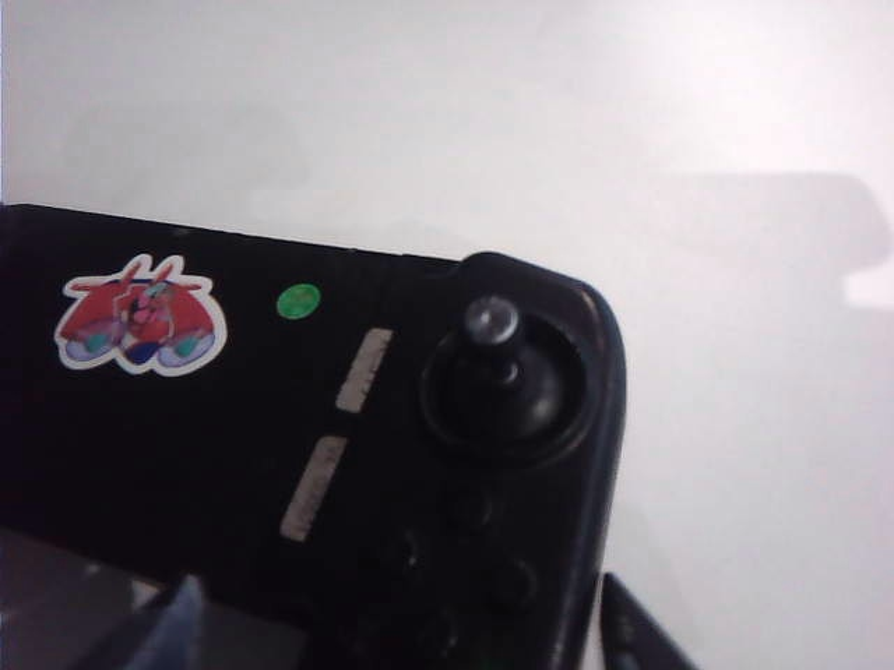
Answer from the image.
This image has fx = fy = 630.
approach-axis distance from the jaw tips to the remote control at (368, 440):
3 cm
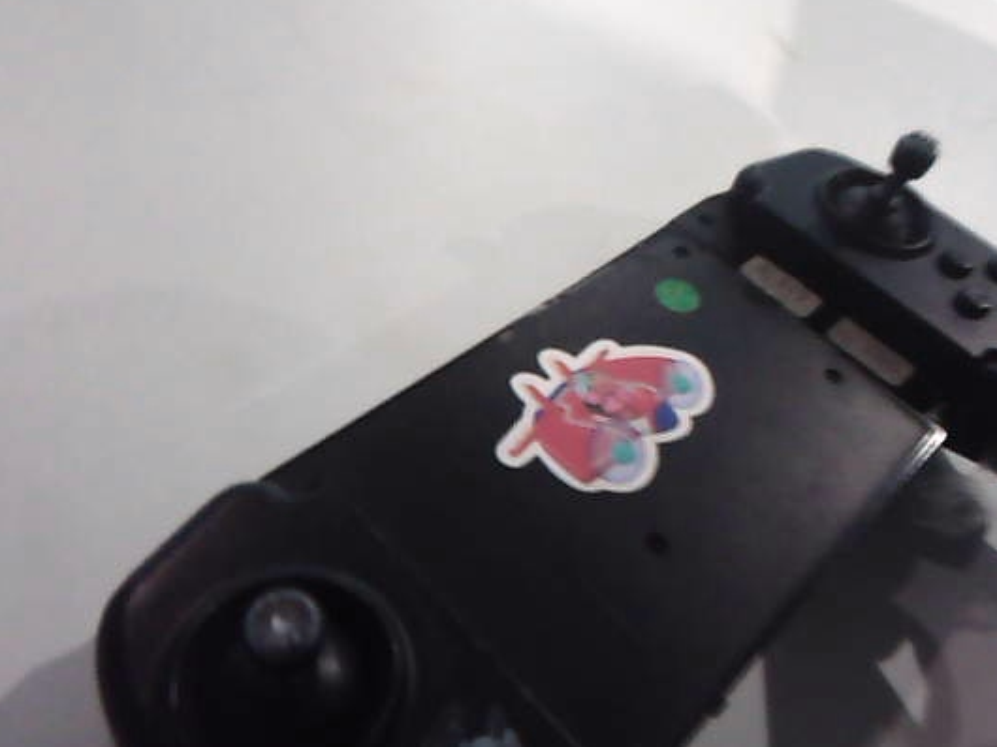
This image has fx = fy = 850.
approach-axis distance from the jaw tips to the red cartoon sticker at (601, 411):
8 cm
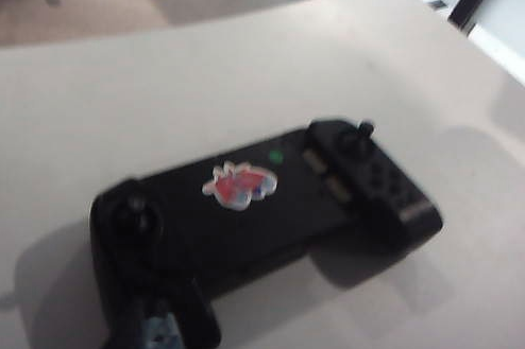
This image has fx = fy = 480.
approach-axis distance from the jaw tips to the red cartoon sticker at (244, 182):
20 cm
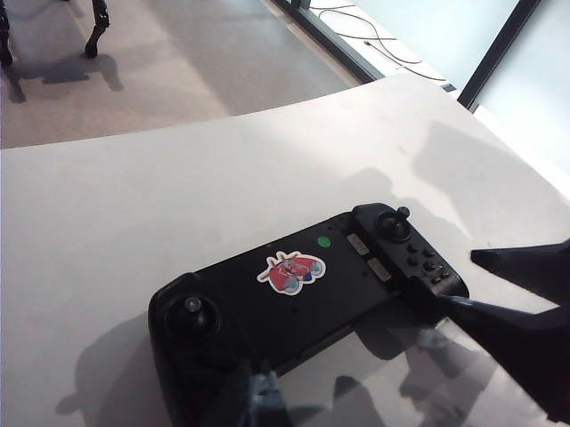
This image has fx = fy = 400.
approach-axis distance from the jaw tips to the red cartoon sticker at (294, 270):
17 cm
